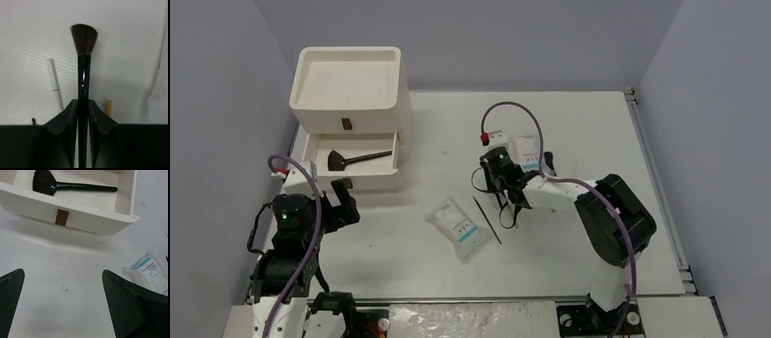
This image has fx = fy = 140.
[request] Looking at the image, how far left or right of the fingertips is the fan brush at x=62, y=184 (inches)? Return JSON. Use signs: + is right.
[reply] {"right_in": -0.3}
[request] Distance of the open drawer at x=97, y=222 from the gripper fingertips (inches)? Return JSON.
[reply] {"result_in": 5.7}
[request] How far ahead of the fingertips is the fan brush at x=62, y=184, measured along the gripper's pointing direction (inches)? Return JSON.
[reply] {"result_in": 8.7}
